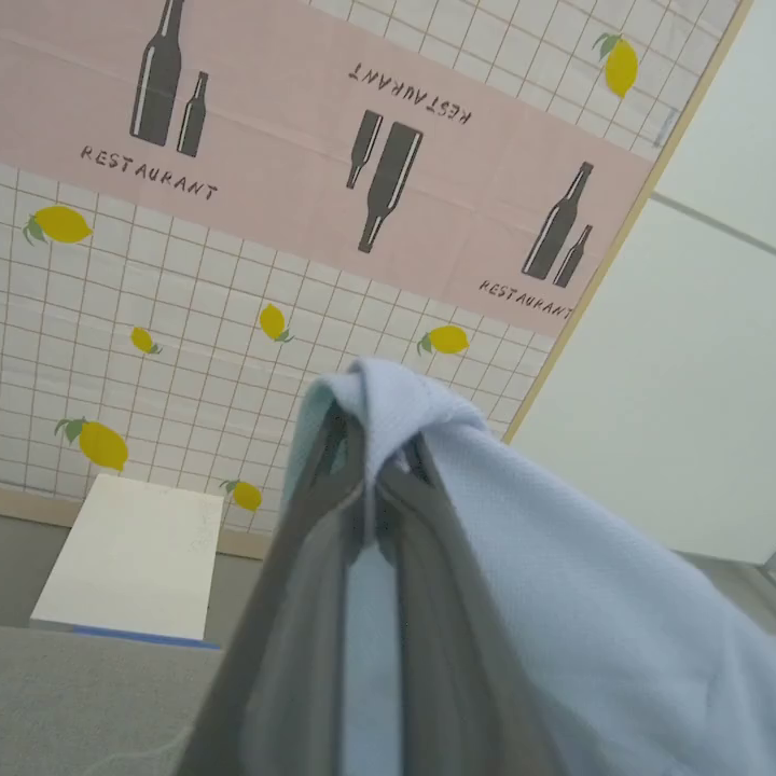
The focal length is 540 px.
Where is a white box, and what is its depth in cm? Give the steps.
Location: (134, 555)
Opposite edges: (64, 545), (214, 570)
Size in the image = sqrt((214 - 64)**2 + (570 - 545)**2) = 152 px
True size ~ 20.7 cm
Distance = focal length * true size / size in the image = 540 * 20.7 / 152 = 73.5 cm
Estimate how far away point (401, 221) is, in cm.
72.6
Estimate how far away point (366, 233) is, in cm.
72.8
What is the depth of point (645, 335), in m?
1.078
